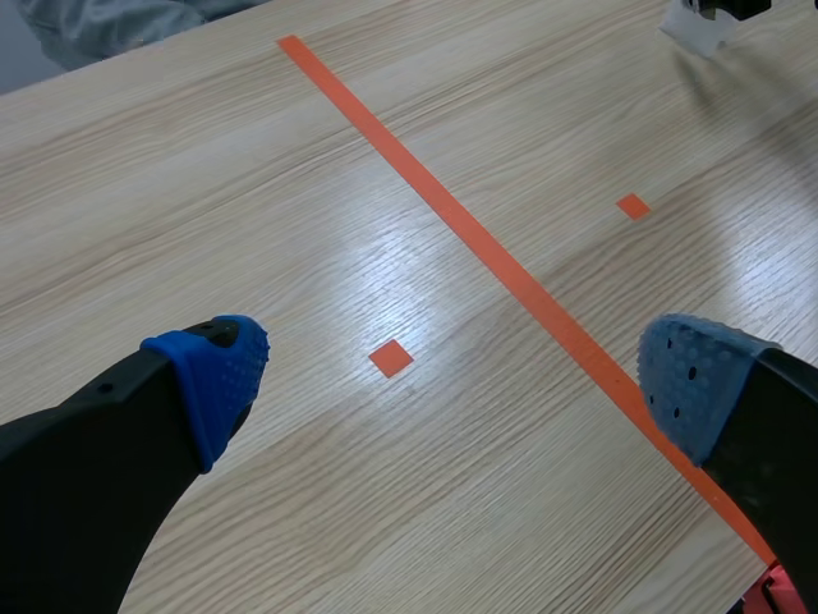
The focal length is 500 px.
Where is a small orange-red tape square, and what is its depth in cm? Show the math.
Location: (390, 357)
Endpoints: (378, 367), (403, 349)
Apparent size = √((403 - 378)² + (367 - 349)²) = 31 px
Physical size ≈ 1.9 cm
Depth = focal length × physical size / apparent size = 500 × 1.9 / 31 = 30.6 cm
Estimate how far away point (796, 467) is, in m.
0.075
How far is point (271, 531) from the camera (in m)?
0.265
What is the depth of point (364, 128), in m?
0.401
